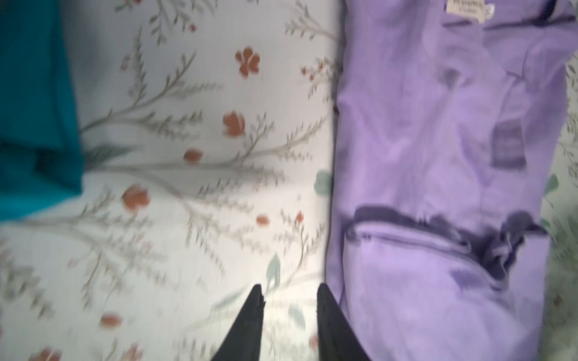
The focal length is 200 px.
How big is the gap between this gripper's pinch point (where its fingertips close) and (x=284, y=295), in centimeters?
6.9

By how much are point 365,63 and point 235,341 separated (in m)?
0.168

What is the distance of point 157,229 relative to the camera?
5.11 inches

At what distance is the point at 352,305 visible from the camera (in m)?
0.153

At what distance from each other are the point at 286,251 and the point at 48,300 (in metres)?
0.145

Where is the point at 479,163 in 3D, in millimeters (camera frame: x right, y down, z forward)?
(155, -13, 164)

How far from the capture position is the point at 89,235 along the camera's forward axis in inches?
4.78

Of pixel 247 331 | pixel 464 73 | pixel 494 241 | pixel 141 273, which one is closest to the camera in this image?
pixel 247 331

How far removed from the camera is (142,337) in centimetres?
13.3

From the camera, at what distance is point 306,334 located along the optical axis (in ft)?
0.530

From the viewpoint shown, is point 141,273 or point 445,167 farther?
point 445,167

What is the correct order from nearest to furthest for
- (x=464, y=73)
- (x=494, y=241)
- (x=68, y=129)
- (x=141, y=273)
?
(x=68, y=129), (x=141, y=273), (x=464, y=73), (x=494, y=241)

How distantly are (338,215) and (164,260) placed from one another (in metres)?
0.123

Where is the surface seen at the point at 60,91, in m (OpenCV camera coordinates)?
(-0.121, -0.044, 0.107)

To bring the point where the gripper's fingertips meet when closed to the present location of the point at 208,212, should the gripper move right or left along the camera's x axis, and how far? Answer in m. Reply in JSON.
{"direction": "left", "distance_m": 0.053}

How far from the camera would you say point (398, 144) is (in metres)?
0.150

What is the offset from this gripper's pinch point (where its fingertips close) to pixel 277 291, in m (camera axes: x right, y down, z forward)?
(-0.008, 0.027, 0.059)

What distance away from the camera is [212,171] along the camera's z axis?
0.135m

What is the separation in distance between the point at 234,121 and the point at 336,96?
7.5 cm

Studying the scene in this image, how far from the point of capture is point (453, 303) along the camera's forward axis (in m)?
0.165

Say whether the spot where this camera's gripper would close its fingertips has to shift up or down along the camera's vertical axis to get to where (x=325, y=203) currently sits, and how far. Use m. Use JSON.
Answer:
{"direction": "up", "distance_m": 0.034}

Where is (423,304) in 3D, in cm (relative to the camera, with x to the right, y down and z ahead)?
(10.7, 9.3, 16.1)

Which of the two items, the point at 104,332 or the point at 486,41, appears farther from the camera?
the point at 486,41

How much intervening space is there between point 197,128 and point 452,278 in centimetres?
21.7

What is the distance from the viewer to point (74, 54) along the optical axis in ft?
0.367

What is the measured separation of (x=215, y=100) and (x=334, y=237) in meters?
0.125

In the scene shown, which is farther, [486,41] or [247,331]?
[486,41]
